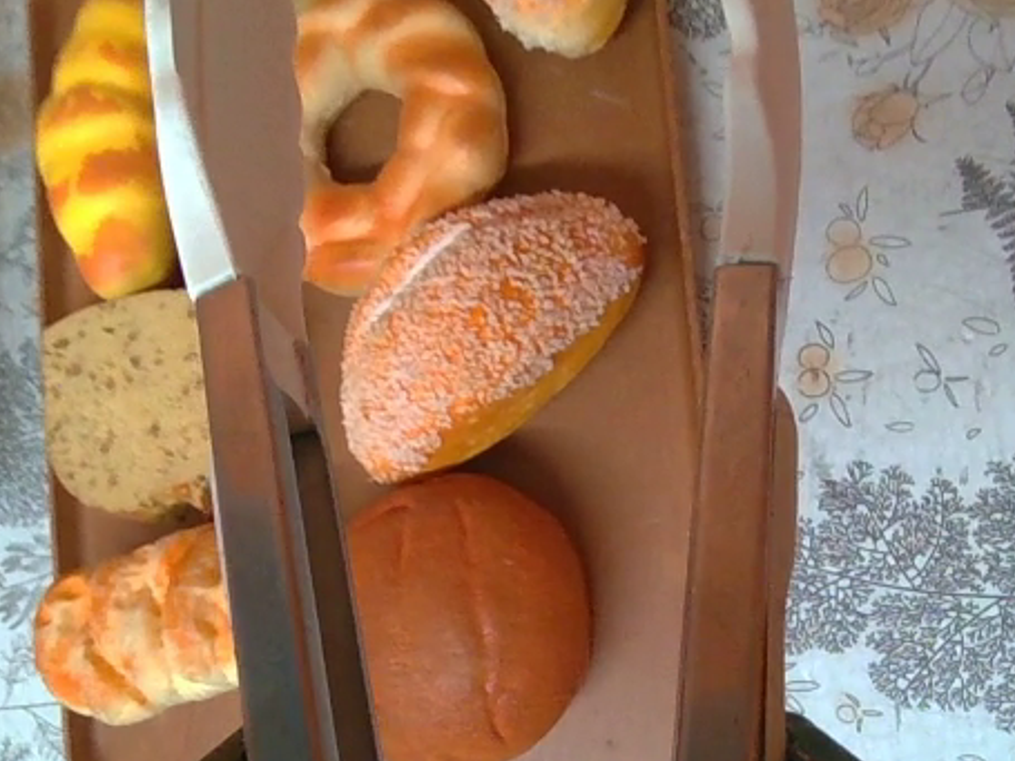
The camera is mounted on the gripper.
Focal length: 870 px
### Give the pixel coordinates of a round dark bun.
(467, 650)

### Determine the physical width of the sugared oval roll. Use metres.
about 0.064 metres

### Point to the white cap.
white cap not visible

